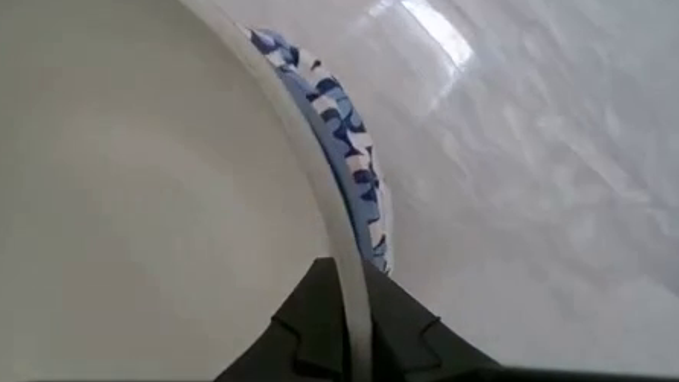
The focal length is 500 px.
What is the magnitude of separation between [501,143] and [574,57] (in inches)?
1.87

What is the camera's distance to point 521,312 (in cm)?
22.8

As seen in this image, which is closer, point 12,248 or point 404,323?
point 404,323

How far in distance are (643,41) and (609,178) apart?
5.9cm

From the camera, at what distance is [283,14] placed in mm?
244

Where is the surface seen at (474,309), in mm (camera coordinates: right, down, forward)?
(60, 54, 230)

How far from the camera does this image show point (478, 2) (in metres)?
0.23

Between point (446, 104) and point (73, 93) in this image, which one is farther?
point (446, 104)

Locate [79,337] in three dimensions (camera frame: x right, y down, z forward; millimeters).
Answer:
(-70, 40, 128)

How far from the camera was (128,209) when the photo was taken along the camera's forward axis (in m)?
0.12

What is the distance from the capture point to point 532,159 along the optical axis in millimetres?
228

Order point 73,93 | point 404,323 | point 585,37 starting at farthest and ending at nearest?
point 585,37
point 73,93
point 404,323

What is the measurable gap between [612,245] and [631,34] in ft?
0.30

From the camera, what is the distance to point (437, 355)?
0.217ft

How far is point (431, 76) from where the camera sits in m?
0.23

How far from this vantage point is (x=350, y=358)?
0.08 meters

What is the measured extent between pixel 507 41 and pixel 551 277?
0.11 meters

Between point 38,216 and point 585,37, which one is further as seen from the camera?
point 585,37

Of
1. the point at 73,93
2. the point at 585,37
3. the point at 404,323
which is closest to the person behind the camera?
the point at 404,323

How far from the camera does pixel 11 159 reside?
0.12 meters

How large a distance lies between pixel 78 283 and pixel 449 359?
10.5cm

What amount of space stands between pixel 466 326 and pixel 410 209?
0.06m

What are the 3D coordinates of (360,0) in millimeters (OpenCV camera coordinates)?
(9, -91, 242)
